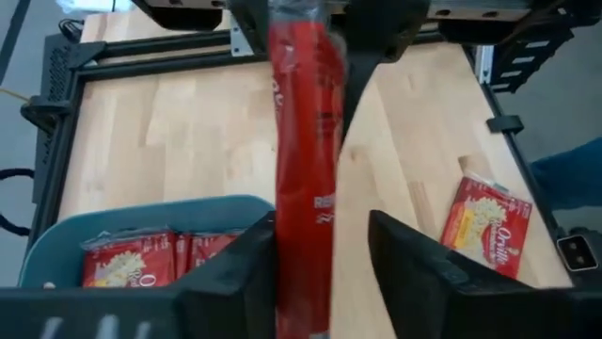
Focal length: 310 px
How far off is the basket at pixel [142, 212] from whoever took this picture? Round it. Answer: 35 centimeters
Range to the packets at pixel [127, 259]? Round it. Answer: 36 centimeters
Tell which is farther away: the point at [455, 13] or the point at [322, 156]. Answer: the point at [455, 13]
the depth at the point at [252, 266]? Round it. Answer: 7 centimeters
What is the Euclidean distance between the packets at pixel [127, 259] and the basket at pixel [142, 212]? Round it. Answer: 7 centimeters
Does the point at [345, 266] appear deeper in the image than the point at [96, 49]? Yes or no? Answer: no
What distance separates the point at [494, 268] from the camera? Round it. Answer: 40 centimeters
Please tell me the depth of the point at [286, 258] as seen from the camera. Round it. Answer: 8 centimeters
